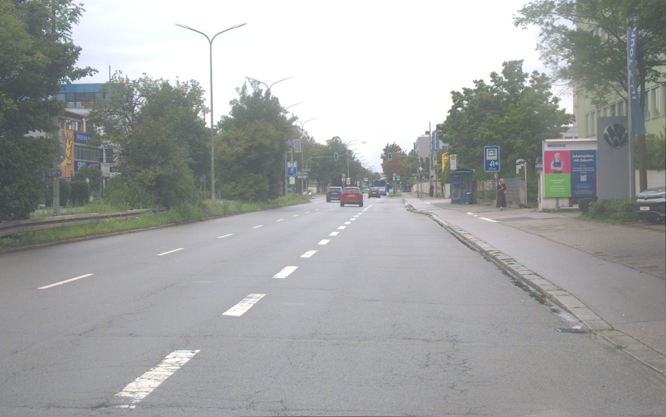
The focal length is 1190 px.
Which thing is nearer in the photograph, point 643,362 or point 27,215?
point 643,362

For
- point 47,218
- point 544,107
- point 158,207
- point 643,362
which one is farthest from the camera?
point 544,107

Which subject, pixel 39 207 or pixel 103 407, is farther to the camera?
pixel 39 207

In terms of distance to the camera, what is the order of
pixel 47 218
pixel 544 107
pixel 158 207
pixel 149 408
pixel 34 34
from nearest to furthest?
1. pixel 149 408
2. pixel 34 34
3. pixel 47 218
4. pixel 158 207
5. pixel 544 107

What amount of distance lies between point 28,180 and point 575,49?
2220cm

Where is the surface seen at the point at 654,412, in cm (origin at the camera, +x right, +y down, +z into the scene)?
(229, 146, 839)

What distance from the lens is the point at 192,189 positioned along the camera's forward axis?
161ft

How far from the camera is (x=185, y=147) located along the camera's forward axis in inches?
1840

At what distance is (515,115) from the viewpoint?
238 feet

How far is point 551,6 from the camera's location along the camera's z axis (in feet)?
134

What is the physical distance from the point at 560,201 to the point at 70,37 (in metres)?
33.2

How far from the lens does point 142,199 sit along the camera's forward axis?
1736 inches

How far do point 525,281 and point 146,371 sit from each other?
11.8 m

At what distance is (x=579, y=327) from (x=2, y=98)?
52.7 feet

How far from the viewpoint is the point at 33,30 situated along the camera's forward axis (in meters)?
25.0

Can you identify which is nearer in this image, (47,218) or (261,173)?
(47,218)

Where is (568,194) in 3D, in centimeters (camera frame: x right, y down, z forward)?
(1116, -46, 5571)

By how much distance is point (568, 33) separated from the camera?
140 feet

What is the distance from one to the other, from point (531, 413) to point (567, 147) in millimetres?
48657

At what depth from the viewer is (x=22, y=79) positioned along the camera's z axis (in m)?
28.4

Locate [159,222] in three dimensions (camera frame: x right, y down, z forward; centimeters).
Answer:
(-604, 64, 4178)

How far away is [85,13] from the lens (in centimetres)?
2713

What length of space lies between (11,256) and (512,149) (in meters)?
51.1
